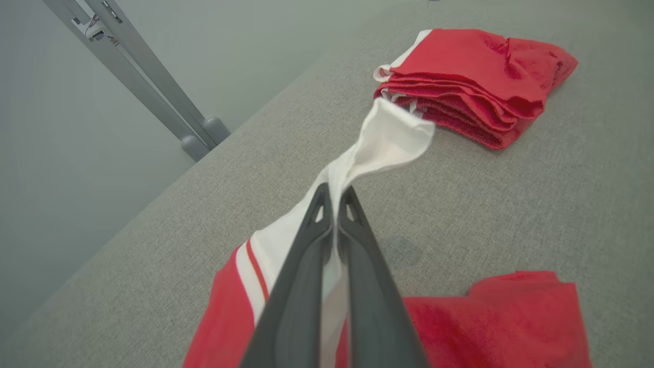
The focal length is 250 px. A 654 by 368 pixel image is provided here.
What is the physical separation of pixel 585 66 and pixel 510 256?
0.276 m

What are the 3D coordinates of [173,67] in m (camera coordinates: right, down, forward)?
(-0.303, -0.215, 0.488)

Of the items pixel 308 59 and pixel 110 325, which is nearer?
pixel 110 325

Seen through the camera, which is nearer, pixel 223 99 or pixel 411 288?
pixel 411 288

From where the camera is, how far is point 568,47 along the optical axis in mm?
304

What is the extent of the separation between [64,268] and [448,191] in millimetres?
714

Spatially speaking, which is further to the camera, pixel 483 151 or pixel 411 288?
pixel 483 151

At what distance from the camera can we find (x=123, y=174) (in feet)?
1.634

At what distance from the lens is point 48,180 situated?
409mm

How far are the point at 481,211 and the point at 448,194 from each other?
2.7 cm

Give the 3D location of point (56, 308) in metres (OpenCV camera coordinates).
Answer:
(-0.281, 0.139, 0.241)

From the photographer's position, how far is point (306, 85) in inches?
14.55

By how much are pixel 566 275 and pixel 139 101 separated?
64.2cm

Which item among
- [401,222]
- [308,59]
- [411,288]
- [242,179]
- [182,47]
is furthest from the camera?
[308,59]

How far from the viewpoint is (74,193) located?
1.467ft

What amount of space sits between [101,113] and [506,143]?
60.2cm

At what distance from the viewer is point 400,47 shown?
1.203 ft

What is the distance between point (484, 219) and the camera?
0.198 meters

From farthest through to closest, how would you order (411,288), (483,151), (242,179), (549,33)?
1. (549,33)
2. (242,179)
3. (483,151)
4. (411,288)

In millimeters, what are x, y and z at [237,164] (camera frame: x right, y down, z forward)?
(-105, -13, 299)

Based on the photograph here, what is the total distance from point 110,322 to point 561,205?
39.7 cm

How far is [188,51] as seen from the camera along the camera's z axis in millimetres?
495

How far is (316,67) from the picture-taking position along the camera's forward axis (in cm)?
39.3
